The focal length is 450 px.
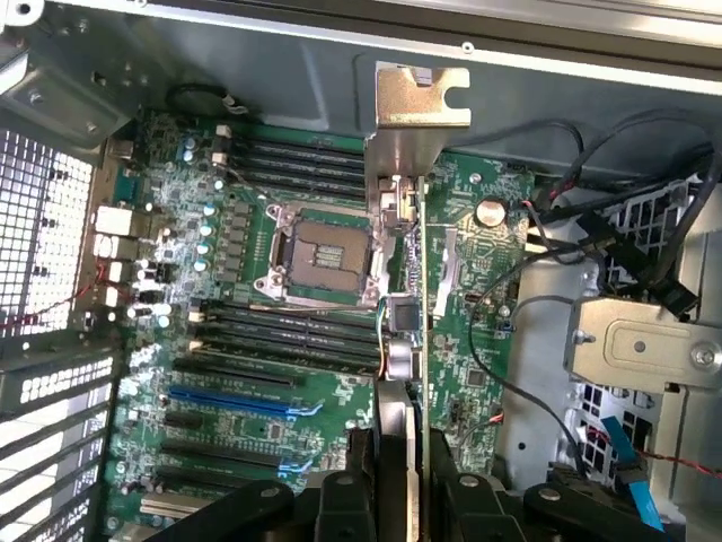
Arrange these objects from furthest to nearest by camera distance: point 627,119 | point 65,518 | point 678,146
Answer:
1. point 65,518
2. point 678,146
3. point 627,119

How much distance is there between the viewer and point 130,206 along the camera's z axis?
330 millimetres

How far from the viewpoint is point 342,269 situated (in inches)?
12.98

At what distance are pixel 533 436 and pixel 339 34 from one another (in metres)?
0.31

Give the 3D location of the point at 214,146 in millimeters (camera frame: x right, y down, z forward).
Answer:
(-108, -97, 331)

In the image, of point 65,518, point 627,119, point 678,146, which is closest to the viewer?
point 627,119

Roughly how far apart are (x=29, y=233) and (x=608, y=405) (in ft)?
1.24

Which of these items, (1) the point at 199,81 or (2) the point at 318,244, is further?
(2) the point at 318,244

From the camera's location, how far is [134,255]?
331 mm

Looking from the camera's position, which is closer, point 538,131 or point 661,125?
point 661,125

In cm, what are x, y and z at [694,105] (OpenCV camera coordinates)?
(14.9, -7.6, 19.6)

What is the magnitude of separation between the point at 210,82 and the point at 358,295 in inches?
6.79

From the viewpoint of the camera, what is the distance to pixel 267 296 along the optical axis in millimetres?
332

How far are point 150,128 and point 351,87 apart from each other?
0.587 ft

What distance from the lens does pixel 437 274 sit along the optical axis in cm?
32.9

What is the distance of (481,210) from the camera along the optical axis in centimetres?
32.6

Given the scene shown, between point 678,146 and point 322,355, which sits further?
point 322,355

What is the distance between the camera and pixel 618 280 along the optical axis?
1.007 feet

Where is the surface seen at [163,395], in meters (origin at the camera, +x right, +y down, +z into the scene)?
(-0.149, 0.090, 0.333)

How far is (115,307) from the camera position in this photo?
330 millimetres

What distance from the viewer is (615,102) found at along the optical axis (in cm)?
20.6

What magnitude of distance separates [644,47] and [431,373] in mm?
231

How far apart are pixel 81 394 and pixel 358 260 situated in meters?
0.21
